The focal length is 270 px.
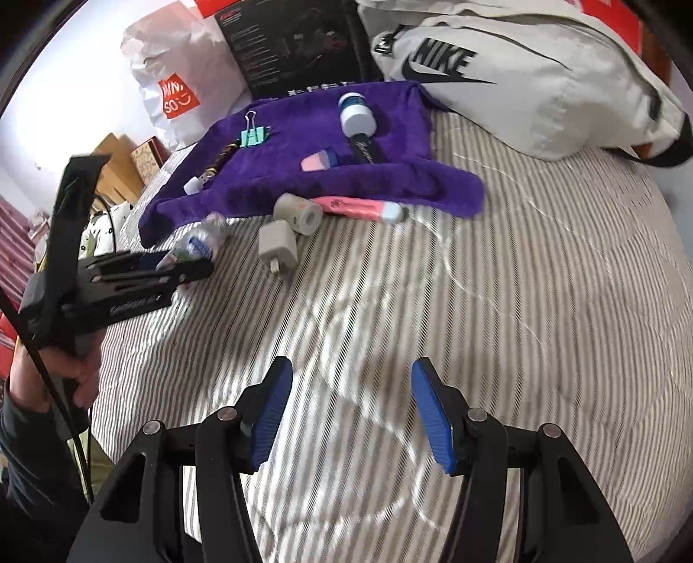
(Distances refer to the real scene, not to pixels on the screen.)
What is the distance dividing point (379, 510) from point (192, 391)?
16.4 cm

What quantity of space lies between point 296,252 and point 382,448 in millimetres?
159

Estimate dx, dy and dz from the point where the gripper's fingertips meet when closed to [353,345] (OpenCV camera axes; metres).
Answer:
(0.000, -0.003, 0.039)

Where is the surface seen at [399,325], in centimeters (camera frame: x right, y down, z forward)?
(3.0, 2.0, 16.8)

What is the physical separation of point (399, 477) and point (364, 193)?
205mm

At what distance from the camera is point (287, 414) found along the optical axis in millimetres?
155

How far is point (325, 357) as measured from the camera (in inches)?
6.62

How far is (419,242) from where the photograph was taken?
0.630 feet

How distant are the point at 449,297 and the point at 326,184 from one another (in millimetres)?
130

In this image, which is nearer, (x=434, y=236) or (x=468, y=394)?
(x=468, y=394)

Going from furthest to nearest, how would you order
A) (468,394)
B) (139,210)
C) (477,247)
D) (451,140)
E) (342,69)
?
(139,210), (342,69), (451,140), (477,247), (468,394)

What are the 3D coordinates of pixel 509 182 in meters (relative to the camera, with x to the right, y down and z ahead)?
(0.146, -0.103, 0.201)

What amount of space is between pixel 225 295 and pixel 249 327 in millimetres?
44

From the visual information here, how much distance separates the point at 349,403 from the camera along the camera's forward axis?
0.498 feet

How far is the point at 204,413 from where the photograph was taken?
0.546ft

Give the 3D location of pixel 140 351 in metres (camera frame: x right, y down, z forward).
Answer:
(-0.221, 0.060, 0.209)

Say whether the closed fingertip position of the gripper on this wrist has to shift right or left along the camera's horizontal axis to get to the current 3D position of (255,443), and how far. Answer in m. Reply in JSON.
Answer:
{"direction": "left", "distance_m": 0.030}

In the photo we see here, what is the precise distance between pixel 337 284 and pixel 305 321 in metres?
0.04

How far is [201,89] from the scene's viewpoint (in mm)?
298

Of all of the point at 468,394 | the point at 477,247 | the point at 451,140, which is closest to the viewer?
the point at 468,394

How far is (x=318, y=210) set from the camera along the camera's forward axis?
21.1cm

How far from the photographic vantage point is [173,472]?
5.2 centimetres

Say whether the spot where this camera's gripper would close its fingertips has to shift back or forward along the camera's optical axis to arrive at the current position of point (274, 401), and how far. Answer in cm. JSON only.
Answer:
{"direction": "back", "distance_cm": 3.9}

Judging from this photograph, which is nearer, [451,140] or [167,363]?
[167,363]

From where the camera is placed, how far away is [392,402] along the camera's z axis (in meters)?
0.15

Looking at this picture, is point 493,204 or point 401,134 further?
point 401,134

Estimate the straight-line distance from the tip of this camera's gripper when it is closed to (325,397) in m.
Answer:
0.04
